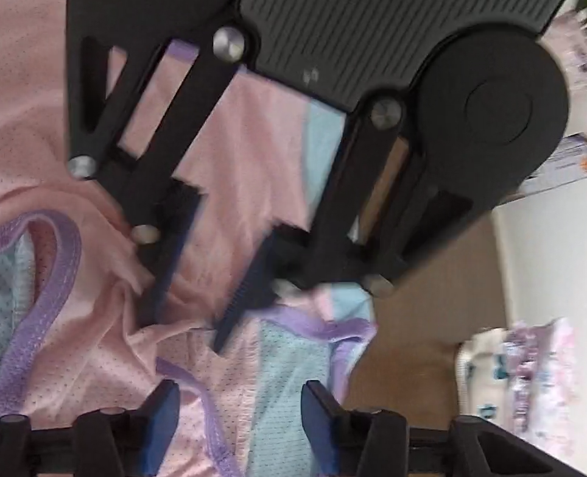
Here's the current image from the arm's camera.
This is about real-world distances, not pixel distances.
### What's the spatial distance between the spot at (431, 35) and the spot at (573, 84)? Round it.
Somewhere around 62 centimeters.

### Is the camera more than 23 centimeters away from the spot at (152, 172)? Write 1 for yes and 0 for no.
0

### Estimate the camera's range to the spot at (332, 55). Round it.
About 9 centimeters.

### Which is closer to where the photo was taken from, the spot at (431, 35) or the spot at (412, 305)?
Pretty sure it's the spot at (431, 35).

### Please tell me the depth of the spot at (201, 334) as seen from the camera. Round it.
Depth: 18 centimeters.

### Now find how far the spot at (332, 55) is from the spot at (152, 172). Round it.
roughly 5 centimeters

